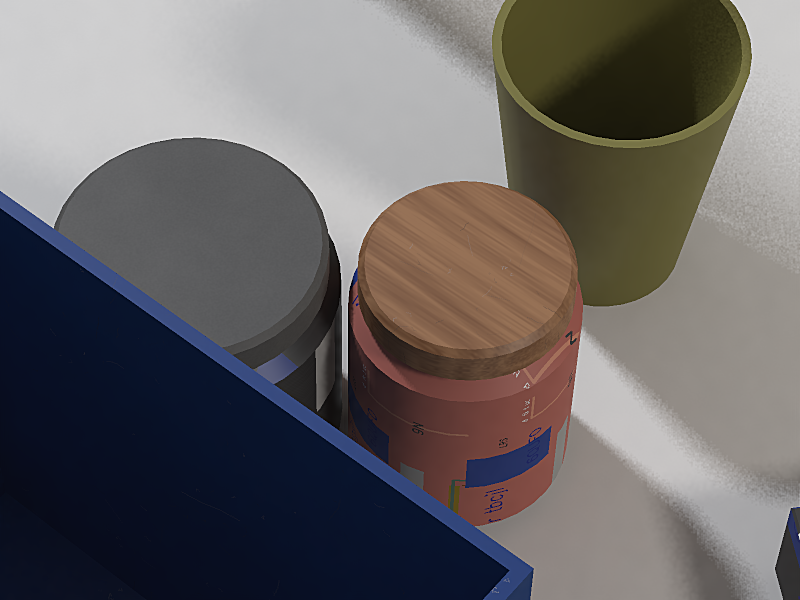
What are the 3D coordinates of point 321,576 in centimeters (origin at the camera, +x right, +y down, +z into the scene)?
(-2.1, 7.4, 70.7)

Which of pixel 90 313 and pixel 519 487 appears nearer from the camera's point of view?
pixel 90 313

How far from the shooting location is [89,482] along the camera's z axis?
777 millimetres

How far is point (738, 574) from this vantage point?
0.823 metres

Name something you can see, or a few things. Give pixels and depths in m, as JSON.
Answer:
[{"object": "jar", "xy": [465, 346], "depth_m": 0.753}]

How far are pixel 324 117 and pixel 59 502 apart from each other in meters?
0.191

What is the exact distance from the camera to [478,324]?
757 mm

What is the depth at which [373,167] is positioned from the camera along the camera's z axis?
91.4 centimetres

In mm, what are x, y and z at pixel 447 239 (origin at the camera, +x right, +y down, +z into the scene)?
(14, -18, 775)

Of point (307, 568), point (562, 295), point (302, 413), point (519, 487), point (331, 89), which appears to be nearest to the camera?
point (302, 413)

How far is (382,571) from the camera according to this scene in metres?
0.678

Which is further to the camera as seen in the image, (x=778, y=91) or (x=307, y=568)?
(x=778, y=91)

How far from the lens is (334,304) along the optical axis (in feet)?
2.584

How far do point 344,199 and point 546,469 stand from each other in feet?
0.455

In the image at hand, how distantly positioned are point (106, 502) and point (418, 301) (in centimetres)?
11.1

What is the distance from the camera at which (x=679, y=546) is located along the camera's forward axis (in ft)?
2.717

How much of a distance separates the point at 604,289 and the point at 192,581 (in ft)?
0.599

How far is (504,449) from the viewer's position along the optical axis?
2.595ft
